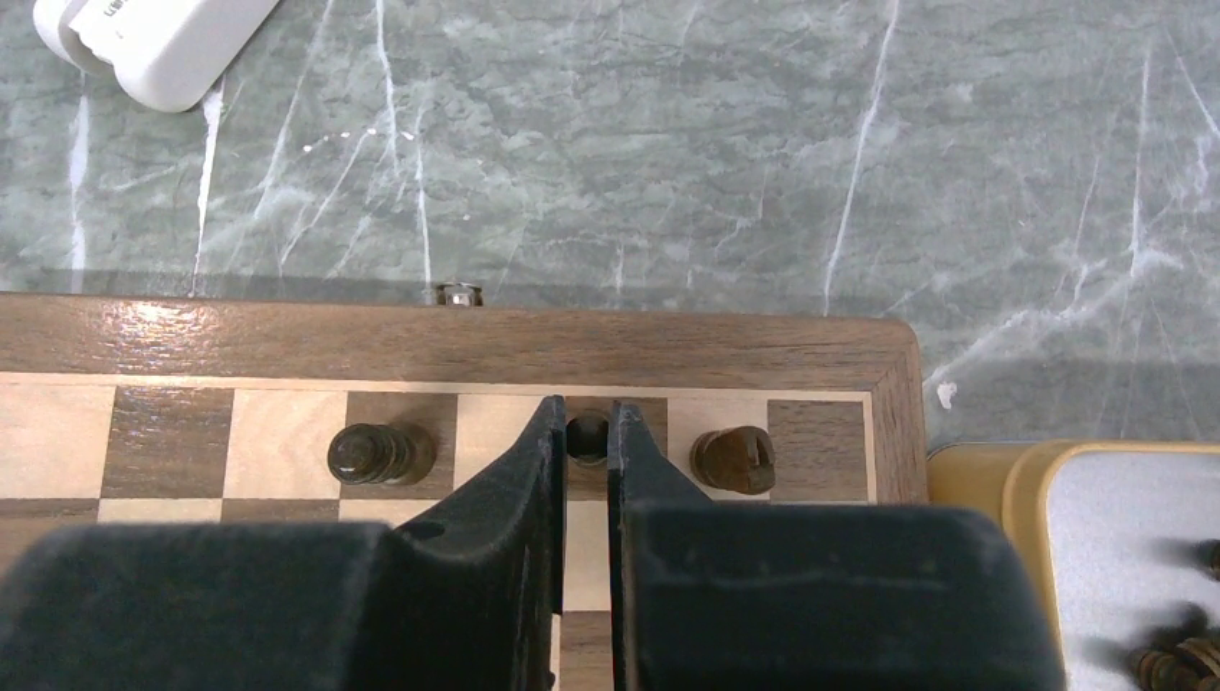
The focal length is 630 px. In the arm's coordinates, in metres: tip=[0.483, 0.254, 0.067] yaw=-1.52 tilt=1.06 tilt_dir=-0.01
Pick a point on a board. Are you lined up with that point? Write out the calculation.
Board: at (432, 346)
Spot straight below the gripper: (585, 432)
Offset right in the picture ~ -0.046 m
Offset up in the picture ~ 0.023 m
Picture right, in the arm's axes = (cos(yaw), sin(yaw)) = (cos(-1.52), sin(-1.52)) = (0.051, -0.999)
Picture up, in the arm's axes = (-sin(yaw), cos(yaw)) = (0.999, 0.051)
Move = offset right * picture right + offset up * picture up = -0.046 * (0.051, -0.999) + 0.023 * (0.999, 0.051) = (0.021, 0.047) m
New position = tip + move = (0.483, 0.254) + (0.021, 0.047) = (0.504, 0.301) m
Length of the move = sqrt(0.021**2 + 0.047**2) = 0.051 m
Lined up (within 0.02 m)? 0.051 >= 0.02, so no
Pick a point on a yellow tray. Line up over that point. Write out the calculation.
Yellow tray: at (1036, 490)
Spot straight below the gripper: (585, 432)
Offset right in the picture ~ 0.117 m
Offset up in the picture ~ -0.017 m
Picture right, in the arm's axes = (cos(yaw), sin(yaw)) = (cos(-1.52), sin(-1.52)) = (0.051, -0.999)
Picture up, in the arm's axes = (-sin(yaw), cos(yaw)) = (0.999, 0.051)
Move = offset right * picture right + offset up * picture up = 0.117 * (0.051, -0.999) + (-0.017) * (0.999, 0.051) = (-0.011, -0.118) m
New position = tip + move = (0.483, 0.254) + (-0.011, -0.118) = (0.472, 0.136) m
Length of the move = sqrt((-0.011)**2 + (-0.118)**2) = 0.119 m
Lined up already (within 0.02 m)? 0.119 >= 0.02, so no
